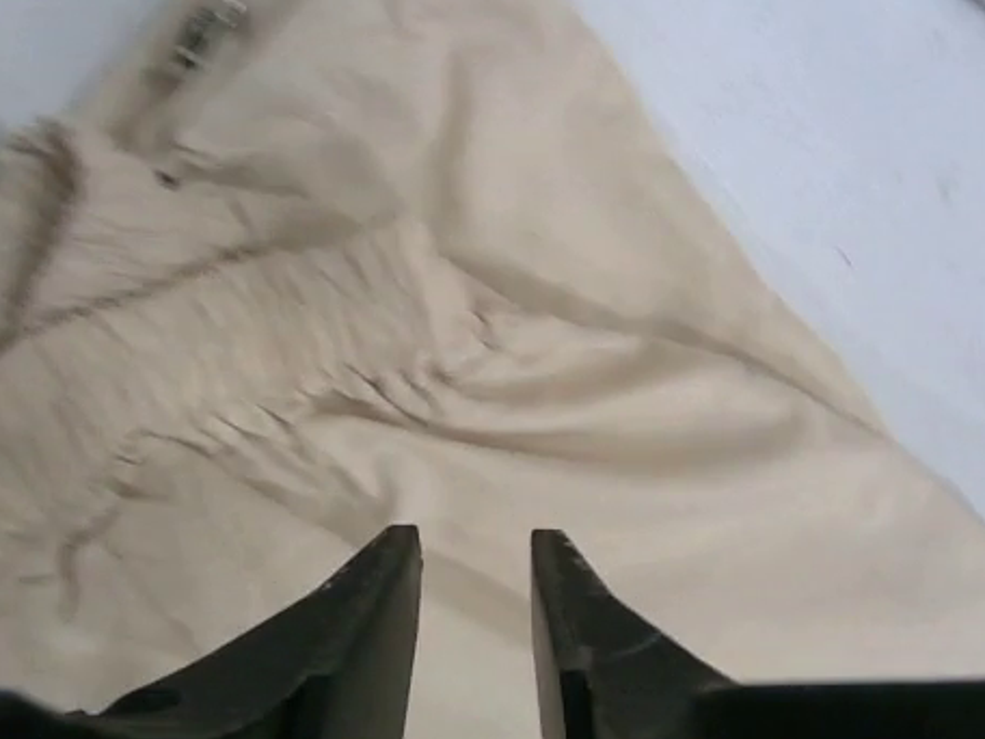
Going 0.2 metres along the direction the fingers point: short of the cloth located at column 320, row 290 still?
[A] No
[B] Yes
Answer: A
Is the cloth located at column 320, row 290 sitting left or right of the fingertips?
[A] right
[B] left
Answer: B
